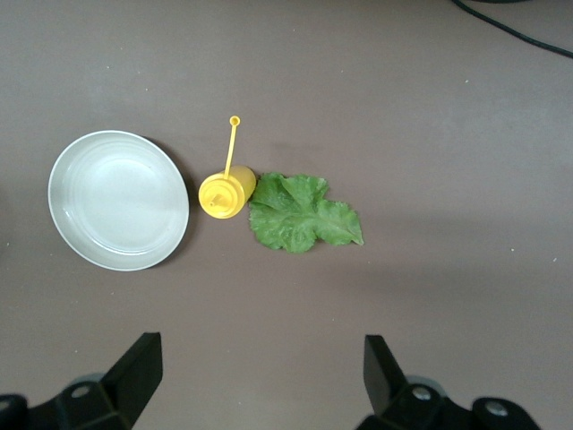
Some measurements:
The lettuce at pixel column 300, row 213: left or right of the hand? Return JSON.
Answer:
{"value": "right"}
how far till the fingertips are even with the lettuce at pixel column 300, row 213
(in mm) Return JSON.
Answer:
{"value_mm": 331}
